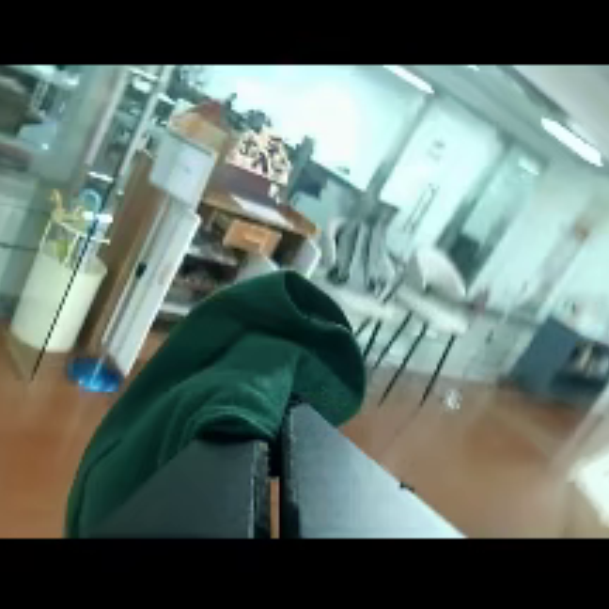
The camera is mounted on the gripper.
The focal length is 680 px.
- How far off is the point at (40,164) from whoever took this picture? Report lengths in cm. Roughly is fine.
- Close to 242 centimetres.
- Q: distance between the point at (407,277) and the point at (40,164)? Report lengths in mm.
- Around 2168 millimetres, point to point.
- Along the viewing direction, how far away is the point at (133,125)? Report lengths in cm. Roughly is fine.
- That's 253 centimetres.
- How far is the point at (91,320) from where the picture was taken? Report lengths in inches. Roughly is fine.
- Close to 107 inches.
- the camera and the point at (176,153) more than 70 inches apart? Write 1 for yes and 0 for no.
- 1
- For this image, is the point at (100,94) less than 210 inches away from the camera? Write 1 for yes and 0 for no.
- 1
